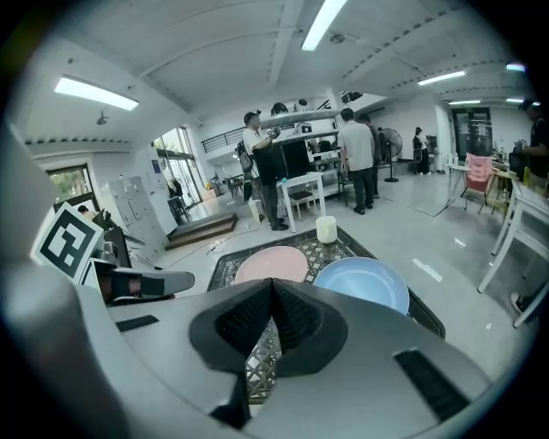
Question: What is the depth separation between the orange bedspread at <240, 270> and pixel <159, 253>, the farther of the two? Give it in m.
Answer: I can't spot any orange bedspread.

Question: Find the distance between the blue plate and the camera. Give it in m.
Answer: 0.30m

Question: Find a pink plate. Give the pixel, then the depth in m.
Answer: <272, 263>, 0.49m

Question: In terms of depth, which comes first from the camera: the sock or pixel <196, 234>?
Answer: This photo doesn't show any sock.

